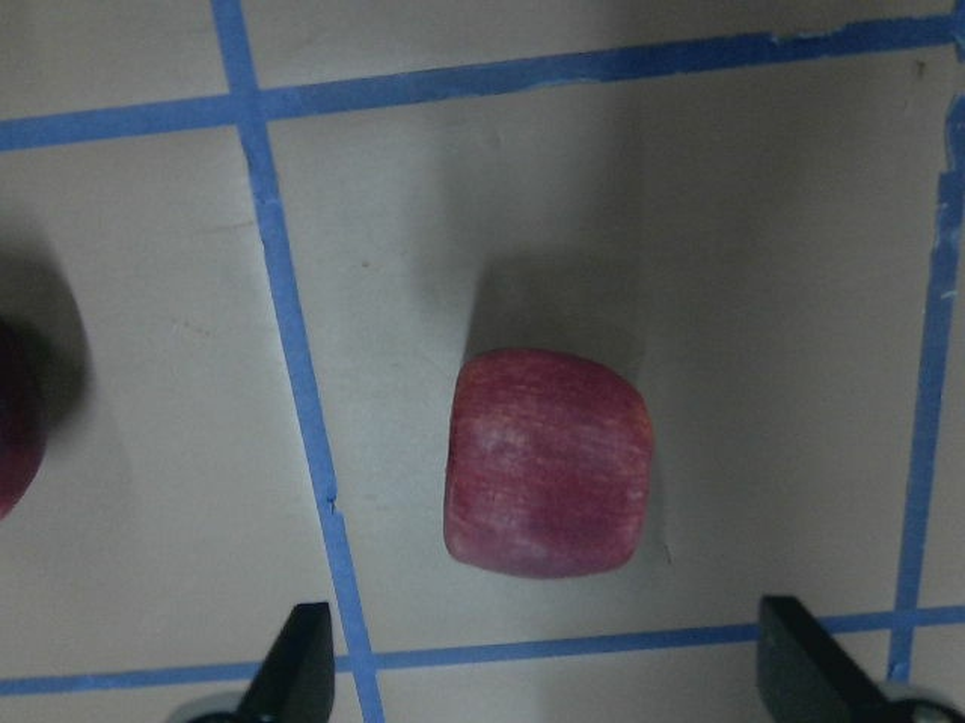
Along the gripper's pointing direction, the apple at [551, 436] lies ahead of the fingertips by 5.5 centimeters.
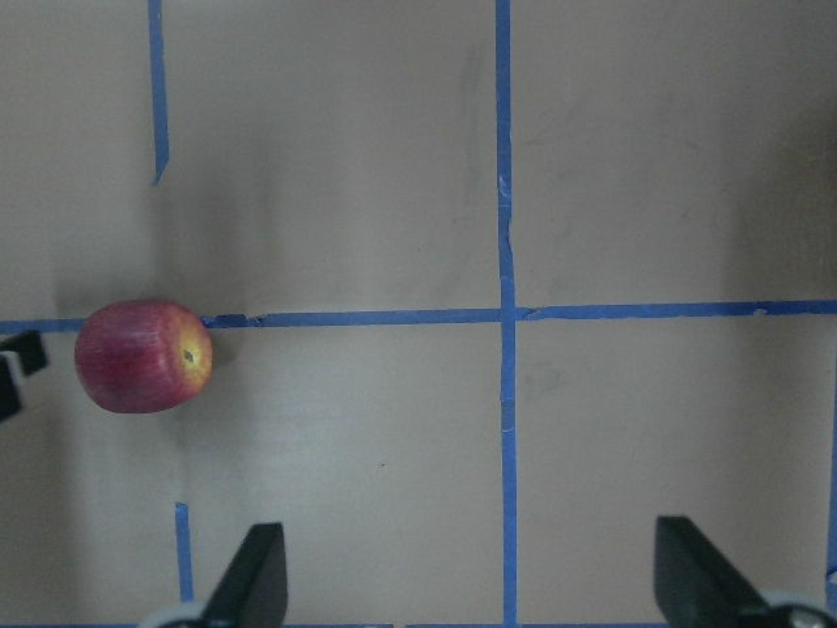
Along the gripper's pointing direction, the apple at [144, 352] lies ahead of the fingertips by 22.6 centimeters.
